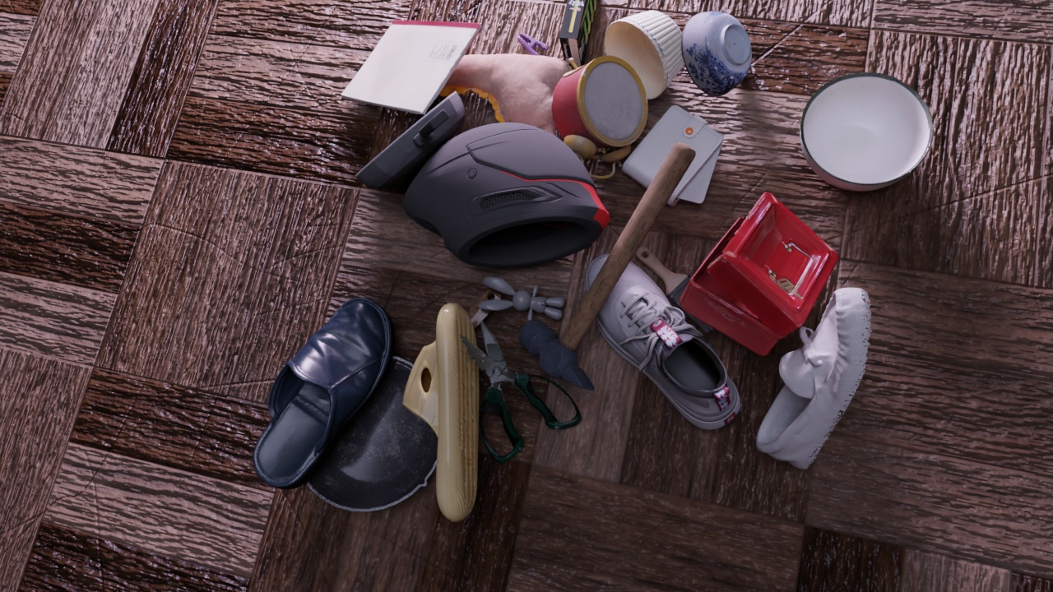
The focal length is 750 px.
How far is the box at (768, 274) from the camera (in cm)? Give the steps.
Opposite edges: (805, 223), (716, 330)
Actual span across the view ≈ 16.6 cm
Apparent span = √((805 - 716)² + (330 - 223)²) = 139 px
Depth = focal length · actual span / apparent span = 750 · 16.6 / 139 = 89.6 cm
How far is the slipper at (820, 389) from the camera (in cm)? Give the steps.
Opposite edges: (863, 289), (776, 460)
Actual span across the view ≈ 21.1 cm
Apparent span = √((863 - 776)² + (460 - 289)²) = 192 px
Depth = focal length · actual span / apparent span = 750 · 21.1 / 192 = 82.4 cm
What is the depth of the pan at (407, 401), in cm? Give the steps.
Opposite edges: (480, 319), (347, 511)
Actual span across the view ≈ 30.8 cm
Apparent span = √((480 - 347)² + (511 - 319)²) = 234 px
Depth = focal length · actual span / apparent span = 750 · 30.8 / 234 = 98.7 cm
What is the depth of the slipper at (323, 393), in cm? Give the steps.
Opposite edges: (384, 311), (256, 473)
Actual span across the view ≈ 26.0 cm
Apparent span = √((384 - 256)² + (473 - 311)²) = 206 px
Depth = focal length · actual span / apparent span = 750 · 26.0 / 206 = 94.7 cm
